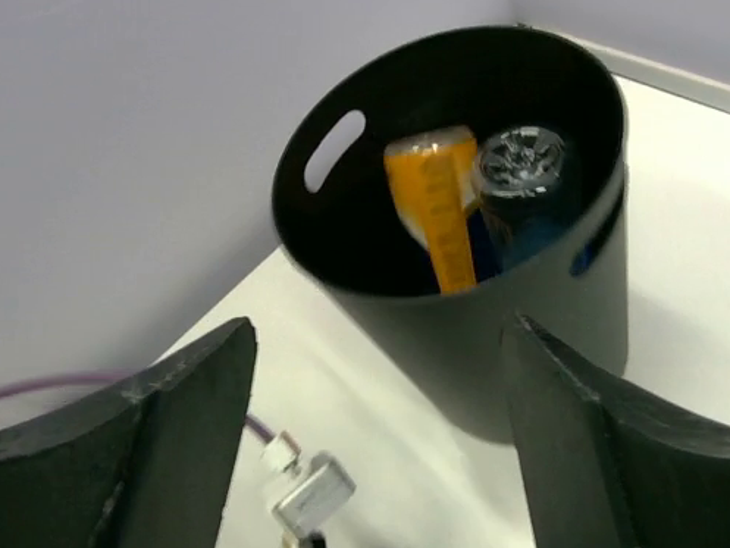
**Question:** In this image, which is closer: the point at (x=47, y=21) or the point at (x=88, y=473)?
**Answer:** The point at (x=88, y=473).

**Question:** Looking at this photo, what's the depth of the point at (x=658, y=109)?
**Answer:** 565 millimetres.

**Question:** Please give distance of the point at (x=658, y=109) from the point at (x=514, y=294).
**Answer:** It comes to 430 millimetres.

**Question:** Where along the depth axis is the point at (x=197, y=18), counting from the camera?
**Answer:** 518 millimetres from the camera.

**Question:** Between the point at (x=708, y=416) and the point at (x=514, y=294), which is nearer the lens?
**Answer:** It looks like the point at (x=514, y=294) is nearer.

